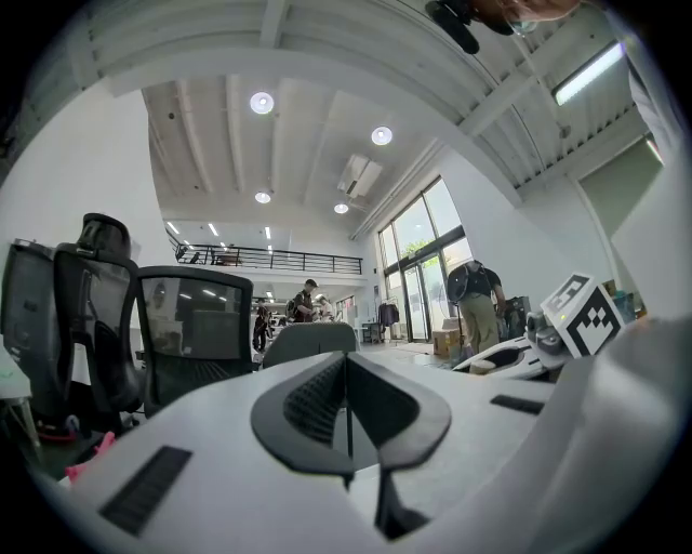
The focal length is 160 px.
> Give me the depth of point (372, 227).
6.88 m.
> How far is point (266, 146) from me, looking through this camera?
3.90 m.
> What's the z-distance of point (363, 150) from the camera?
4.29 m.
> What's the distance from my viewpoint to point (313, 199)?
6.15 m.
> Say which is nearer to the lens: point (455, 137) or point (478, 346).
Point (455, 137).
